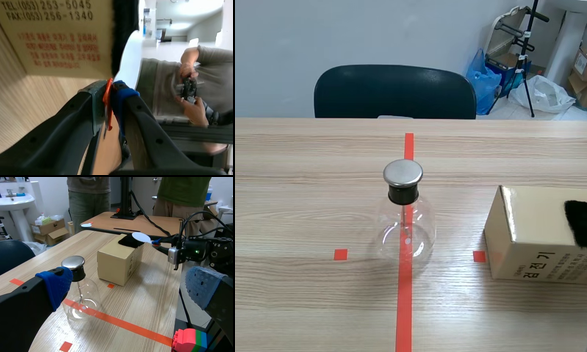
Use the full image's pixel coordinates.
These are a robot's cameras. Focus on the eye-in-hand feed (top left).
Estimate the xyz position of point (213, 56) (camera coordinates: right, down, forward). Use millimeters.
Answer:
(527, -169, 881)

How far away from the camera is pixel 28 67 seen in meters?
0.18

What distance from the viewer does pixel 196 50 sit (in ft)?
2.97

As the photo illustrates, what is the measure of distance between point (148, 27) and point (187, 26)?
0.64 m

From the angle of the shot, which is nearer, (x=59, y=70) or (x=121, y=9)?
(x=121, y=9)

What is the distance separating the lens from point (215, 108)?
34.72 inches

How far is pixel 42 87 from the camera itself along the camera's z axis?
214 millimetres

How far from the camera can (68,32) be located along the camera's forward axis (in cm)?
13.7

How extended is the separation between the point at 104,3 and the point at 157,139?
3.73 inches

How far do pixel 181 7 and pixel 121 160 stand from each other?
2.32 meters

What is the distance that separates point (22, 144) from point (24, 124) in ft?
0.48

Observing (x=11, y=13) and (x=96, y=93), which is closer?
(x=96, y=93)

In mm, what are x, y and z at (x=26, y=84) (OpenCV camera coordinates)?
(-97, -3, 189)

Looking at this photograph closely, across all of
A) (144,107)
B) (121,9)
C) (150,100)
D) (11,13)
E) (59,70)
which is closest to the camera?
(144,107)

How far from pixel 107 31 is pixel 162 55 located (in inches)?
92.85

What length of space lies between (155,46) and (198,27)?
0.93 meters

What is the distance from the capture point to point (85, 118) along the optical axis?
86mm

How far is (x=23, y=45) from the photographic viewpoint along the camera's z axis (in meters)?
0.16

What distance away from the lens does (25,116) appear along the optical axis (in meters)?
0.19

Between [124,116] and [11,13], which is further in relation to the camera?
[11,13]

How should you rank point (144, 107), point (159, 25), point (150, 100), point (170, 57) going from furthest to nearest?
point (159, 25) > point (170, 57) > point (150, 100) > point (144, 107)

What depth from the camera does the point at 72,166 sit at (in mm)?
77

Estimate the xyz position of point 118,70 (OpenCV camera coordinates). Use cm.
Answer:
(0.2, -1.5, 15.0)
